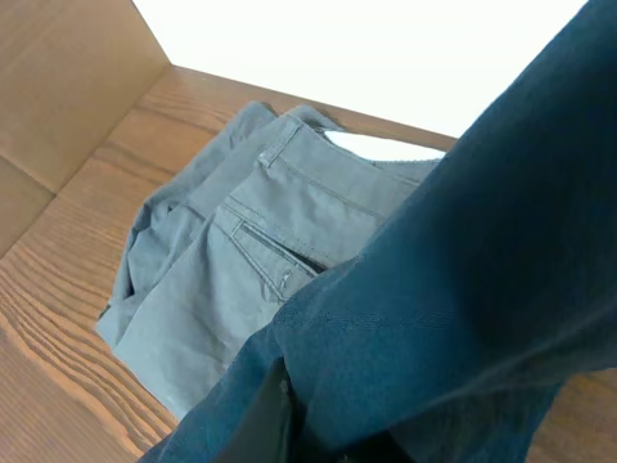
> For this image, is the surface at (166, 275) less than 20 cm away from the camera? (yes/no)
no
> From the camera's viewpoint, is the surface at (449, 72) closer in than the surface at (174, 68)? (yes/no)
yes
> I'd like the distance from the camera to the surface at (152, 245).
36.0 cm
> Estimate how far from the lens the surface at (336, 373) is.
8.0 cm
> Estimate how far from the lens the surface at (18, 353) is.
37.4 cm
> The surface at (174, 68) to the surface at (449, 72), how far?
36.5 cm
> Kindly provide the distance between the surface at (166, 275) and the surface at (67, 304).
13.3 cm
